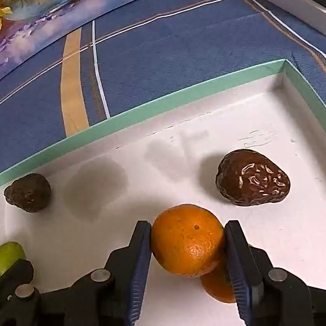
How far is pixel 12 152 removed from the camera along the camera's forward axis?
24.5 cm

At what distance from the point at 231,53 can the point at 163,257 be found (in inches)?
7.45

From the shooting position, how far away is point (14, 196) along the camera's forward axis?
0.626 feet

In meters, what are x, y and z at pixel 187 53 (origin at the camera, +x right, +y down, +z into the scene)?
(0.022, -0.105, 0.227)

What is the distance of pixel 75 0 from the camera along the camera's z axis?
11.45 inches

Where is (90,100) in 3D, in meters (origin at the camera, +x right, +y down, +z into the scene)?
(-0.071, -0.060, 0.234)

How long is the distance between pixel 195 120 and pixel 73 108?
0.408 ft

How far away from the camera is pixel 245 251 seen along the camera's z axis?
8.6 cm

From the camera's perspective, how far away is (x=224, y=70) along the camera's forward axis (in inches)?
8.11

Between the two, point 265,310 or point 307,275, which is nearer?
point 265,310

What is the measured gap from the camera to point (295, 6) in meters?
0.211

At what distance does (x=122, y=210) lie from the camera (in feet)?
0.594

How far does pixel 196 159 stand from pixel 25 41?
32.7 cm

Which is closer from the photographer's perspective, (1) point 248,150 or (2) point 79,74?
(1) point 248,150

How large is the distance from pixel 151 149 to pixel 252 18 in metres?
0.184

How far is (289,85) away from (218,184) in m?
0.097

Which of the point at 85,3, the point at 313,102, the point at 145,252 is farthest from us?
the point at 85,3

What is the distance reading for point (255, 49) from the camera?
0.209 metres

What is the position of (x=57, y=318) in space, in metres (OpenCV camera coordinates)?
(-0.034, 0.049, 0.065)

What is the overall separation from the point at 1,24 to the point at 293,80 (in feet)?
1.280

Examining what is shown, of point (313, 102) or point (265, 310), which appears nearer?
point (265, 310)

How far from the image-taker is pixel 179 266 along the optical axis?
104mm

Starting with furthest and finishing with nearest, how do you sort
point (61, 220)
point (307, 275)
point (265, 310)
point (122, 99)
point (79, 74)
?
point (79, 74) > point (122, 99) > point (61, 220) > point (307, 275) > point (265, 310)
